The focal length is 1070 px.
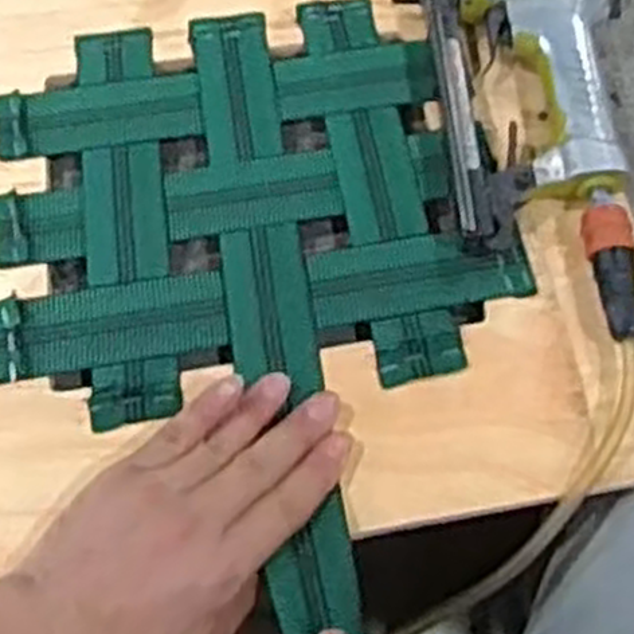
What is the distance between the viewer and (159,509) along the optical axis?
50.3 centimetres

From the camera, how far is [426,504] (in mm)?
546

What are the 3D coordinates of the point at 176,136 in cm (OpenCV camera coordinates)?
(-8.4, -10.8, 63.6)

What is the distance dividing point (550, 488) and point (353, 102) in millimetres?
255

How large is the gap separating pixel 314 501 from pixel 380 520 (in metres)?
0.035

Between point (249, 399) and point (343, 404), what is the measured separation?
0.049 metres

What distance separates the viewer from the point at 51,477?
21.90 inches

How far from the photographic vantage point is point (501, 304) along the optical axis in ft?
1.919

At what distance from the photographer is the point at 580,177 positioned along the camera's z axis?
1.922 feet

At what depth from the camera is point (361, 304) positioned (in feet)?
1.930

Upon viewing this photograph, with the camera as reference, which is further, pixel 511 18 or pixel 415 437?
pixel 511 18

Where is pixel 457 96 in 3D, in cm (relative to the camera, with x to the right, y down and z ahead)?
(8.2, -12.8, 60.9)

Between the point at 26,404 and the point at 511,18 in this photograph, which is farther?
the point at 511,18

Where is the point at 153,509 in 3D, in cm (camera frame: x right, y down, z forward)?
(-7.4, 8.7, 50.3)

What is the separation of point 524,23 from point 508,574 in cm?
31.7

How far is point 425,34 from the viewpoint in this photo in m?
0.658

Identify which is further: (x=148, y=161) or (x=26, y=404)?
(x=148, y=161)

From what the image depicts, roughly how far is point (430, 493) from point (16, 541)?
20.6cm

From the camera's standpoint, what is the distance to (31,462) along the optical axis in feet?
1.836

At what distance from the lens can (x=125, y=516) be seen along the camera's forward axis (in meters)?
0.504

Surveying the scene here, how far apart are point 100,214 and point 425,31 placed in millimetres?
230
